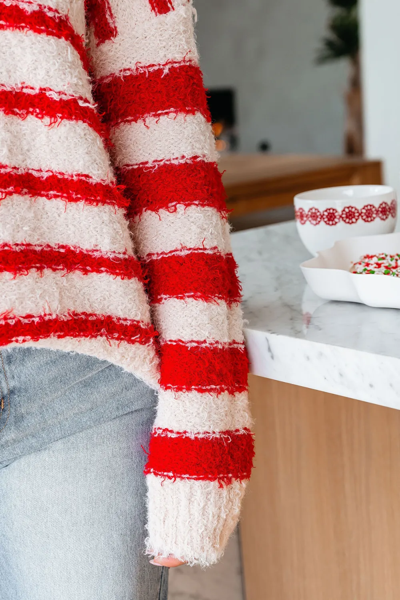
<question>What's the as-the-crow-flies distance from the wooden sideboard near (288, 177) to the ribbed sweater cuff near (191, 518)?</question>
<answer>290 cm</answer>
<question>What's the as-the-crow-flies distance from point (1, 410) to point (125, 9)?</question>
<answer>44 cm</answer>
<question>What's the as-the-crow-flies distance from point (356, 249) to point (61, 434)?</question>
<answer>46 cm</answer>
